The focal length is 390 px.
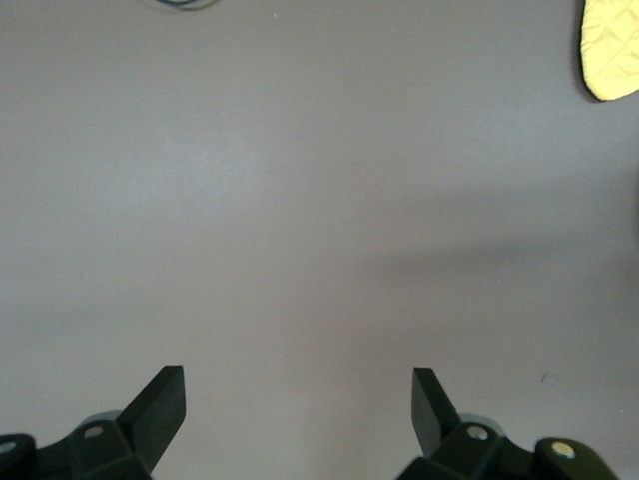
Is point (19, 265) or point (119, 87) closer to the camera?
point (119, 87)

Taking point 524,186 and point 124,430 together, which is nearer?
point 124,430

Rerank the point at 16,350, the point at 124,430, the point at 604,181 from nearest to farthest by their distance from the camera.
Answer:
the point at 124,430
the point at 604,181
the point at 16,350

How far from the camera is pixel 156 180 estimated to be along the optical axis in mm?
576

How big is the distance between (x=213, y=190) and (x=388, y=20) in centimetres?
34.7

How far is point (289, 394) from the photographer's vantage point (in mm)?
625

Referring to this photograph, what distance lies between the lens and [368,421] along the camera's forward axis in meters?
0.631

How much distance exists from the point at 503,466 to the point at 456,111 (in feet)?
1.767

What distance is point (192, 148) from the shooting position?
1.862ft

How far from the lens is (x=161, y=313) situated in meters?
0.607

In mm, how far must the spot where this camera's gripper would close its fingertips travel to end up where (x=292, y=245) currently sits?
428

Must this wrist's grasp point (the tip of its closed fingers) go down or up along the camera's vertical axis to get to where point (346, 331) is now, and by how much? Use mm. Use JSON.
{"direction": "down", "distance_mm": 74}

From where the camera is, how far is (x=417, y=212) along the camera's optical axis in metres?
0.576

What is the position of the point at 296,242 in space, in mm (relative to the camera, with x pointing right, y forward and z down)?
(-40, 585, -3)

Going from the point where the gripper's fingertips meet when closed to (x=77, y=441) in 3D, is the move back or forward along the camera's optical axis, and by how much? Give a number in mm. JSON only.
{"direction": "back", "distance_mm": 64}

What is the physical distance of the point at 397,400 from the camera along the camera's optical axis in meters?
0.624

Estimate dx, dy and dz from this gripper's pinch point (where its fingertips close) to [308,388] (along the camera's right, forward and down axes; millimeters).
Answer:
(-13, 459, 170)

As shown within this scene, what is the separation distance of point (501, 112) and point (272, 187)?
1.146 feet

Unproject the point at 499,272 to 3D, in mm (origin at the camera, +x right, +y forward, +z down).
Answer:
(270, 588, 43)

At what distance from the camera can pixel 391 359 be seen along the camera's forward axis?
2.011ft

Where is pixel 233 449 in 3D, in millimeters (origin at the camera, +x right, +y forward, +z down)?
(-150, 643, 343)

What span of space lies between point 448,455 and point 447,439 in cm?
1.1

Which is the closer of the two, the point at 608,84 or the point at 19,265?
the point at 608,84

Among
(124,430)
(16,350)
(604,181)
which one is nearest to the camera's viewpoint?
(124,430)

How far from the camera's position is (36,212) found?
1.924 ft

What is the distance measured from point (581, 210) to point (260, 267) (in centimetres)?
49.0

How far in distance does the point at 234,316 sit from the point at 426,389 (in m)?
0.509
